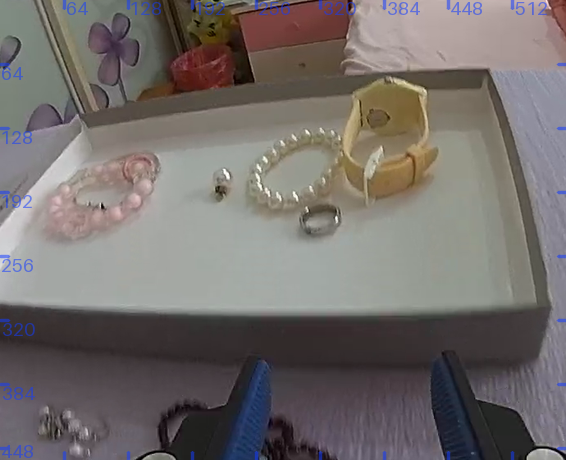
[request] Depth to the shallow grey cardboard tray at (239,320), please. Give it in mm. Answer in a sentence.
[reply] The range from the camera to the shallow grey cardboard tray at (239,320) is 184 millimetres.
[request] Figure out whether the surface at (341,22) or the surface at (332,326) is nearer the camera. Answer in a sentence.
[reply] Looking at the surface at (332,326) and the surface at (341,22), what sits nearer the lens is the surface at (332,326).
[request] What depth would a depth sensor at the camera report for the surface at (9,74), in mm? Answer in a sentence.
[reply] In camera coordinates, the surface at (9,74) has a depth of 1293 millimetres.
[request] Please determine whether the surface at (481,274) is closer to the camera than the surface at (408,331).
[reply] No.
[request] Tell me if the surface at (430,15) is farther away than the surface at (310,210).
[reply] Yes.
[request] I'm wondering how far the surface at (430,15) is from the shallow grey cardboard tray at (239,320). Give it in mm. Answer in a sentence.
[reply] In the real scene, the shallow grey cardboard tray at (239,320) and the surface at (430,15) are separated by 1423 millimetres, point to point.
